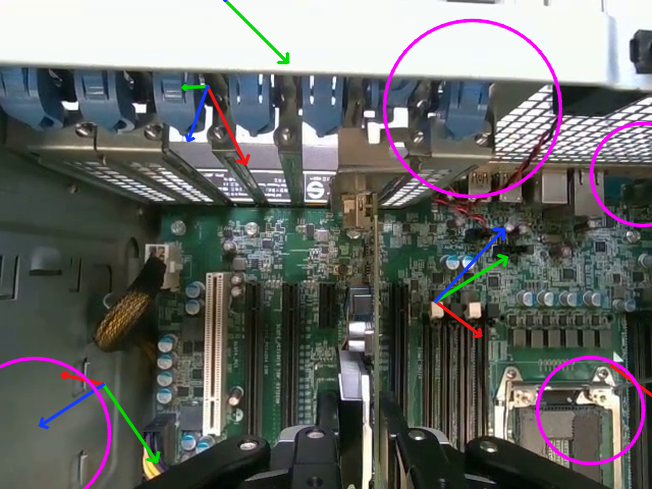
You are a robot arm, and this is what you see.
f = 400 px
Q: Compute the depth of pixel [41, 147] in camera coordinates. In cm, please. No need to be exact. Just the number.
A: 12
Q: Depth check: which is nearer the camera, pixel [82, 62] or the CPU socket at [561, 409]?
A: pixel [82, 62]
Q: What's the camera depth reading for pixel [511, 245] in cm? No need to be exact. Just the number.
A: 23
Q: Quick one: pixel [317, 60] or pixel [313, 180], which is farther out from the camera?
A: pixel [313, 180]
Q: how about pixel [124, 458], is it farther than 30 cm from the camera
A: no
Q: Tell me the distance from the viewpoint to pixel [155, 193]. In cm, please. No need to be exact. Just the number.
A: 19
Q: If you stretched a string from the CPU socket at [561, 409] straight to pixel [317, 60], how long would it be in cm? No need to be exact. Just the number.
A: 24
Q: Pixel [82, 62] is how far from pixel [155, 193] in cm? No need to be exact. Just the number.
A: 12
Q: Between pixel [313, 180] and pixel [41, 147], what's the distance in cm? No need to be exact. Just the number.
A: 10
